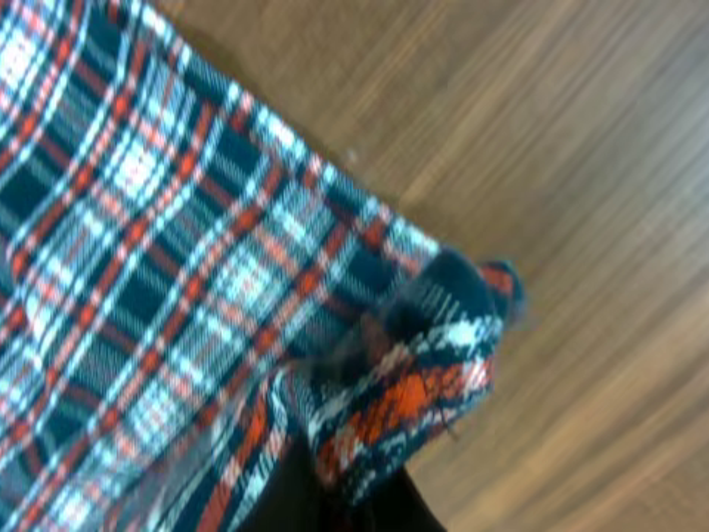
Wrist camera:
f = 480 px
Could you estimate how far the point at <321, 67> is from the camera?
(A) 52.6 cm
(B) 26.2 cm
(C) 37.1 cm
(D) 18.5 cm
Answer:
D
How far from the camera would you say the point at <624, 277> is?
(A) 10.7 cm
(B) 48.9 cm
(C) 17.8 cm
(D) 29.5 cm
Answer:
C
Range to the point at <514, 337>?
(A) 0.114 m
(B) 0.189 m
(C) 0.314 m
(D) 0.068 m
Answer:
B
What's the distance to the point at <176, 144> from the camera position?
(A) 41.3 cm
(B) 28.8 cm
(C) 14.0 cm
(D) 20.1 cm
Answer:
D
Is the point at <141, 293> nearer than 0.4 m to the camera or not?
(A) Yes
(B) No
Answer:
A
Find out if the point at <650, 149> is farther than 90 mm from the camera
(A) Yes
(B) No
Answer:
A
